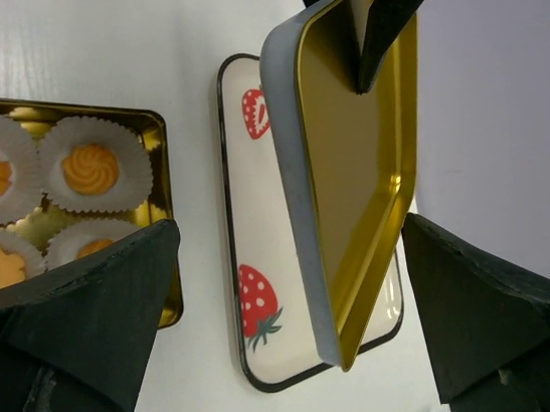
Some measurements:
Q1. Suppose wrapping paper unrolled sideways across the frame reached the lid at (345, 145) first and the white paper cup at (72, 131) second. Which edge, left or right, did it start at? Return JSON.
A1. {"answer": "right"}

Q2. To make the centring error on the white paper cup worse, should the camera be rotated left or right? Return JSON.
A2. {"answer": "right"}

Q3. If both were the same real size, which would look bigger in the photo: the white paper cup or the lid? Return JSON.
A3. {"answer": "the lid"}

